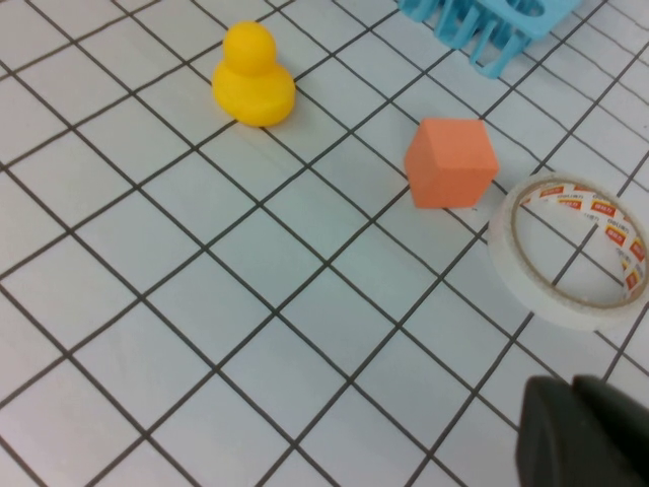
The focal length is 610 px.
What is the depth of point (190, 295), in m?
0.295
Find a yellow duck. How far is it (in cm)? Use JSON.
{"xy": [254, 88], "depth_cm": 34.0}
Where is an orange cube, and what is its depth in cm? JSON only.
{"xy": [451, 164], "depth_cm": 32.3}
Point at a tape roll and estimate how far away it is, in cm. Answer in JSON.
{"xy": [571, 311], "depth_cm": 32.2}
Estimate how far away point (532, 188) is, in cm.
35.9
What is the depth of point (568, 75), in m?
0.447
